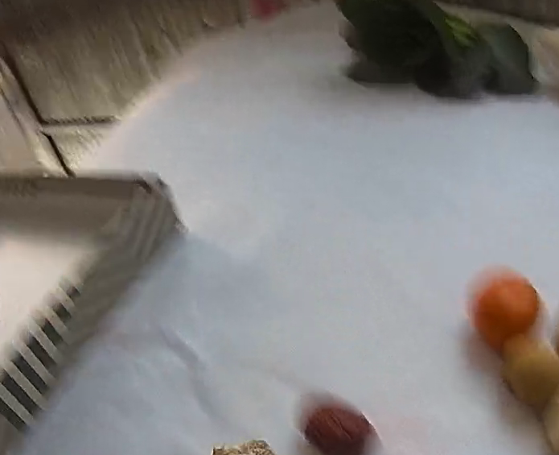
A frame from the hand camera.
- the surface at (x=470, y=84)/the surface at (x=314, y=336) farther from lens: the surface at (x=470, y=84)
- depth at the surface at (x=10, y=72): 1016 millimeters
- point-to-point distance the surface at (x=359, y=345)–the surface at (x=148, y=268): 124 millimeters
- the surface at (x=310, y=279) camera distance: 239 millimeters
- lens-to-surface at (x=359, y=345) distance: 204 millimeters
- estimated depth of the surface at (x=435, y=27): 368 millimeters
- real distance the surface at (x=435, y=27) to the surface at (x=310, y=279): 258 millimeters
